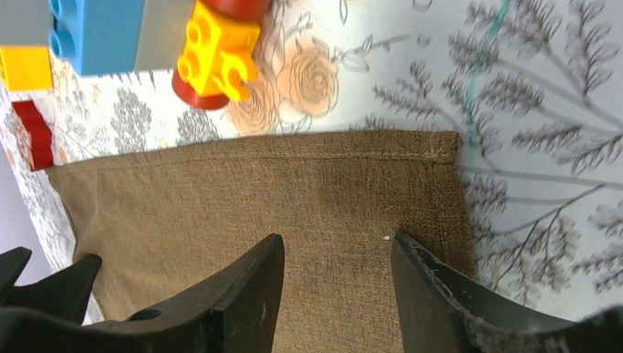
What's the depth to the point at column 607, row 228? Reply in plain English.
The point at column 607, row 228 sits about 0.099 m away.
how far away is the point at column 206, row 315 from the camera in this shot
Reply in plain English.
0.074 m from the camera.
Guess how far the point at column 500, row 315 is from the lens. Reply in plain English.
I'd say 0.070 m.
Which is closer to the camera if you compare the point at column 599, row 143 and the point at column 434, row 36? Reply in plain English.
It's the point at column 599, row 143.
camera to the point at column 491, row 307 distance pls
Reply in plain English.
About 0.075 m.
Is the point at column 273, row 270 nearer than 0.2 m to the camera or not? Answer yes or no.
Yes.
